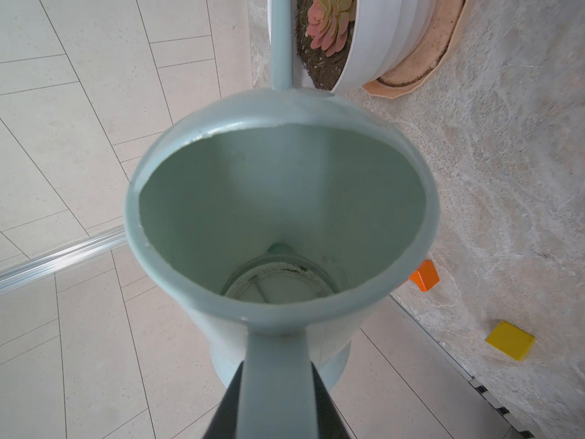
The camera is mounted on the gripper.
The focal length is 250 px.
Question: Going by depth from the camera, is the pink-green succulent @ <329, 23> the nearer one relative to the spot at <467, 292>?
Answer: Yes.

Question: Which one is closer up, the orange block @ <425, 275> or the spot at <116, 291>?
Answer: the orange block @ <425, 275>

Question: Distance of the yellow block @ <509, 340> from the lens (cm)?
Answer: 26.9 cm, roughly.

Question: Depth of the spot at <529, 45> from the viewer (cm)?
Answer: Close to 20.6 cm.

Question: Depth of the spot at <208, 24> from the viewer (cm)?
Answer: The camera is 48.1 cm from the spot at <208, 24>.

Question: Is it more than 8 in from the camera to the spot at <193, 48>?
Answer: Yes.

